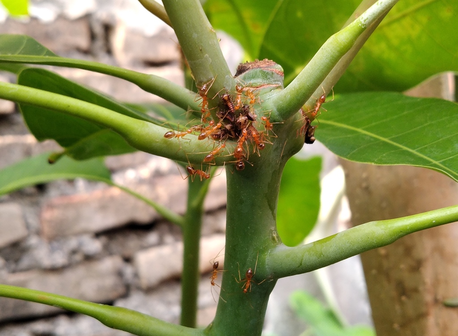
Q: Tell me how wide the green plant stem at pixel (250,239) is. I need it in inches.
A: 0.5 inches
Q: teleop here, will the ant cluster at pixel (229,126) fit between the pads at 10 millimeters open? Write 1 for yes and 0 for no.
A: 0
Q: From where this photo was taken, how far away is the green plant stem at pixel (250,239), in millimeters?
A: 136 millimeters
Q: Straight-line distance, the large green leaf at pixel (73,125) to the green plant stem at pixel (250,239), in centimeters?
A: 7.7 centimeters
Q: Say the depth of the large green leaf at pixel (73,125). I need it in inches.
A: 7.2 inches
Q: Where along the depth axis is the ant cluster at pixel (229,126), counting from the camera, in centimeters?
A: 13.1 centimeters
